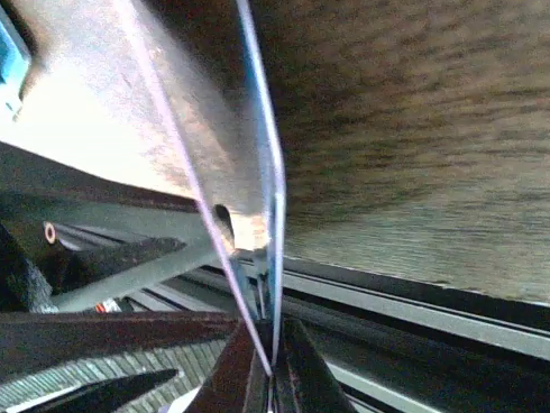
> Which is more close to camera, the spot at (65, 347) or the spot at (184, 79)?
The spot at (65, 347) is closest.
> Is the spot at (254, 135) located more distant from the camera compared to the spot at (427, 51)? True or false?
true
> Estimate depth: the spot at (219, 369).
Around 7 centimeters.
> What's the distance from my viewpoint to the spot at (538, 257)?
Approximately 7 centimeters.
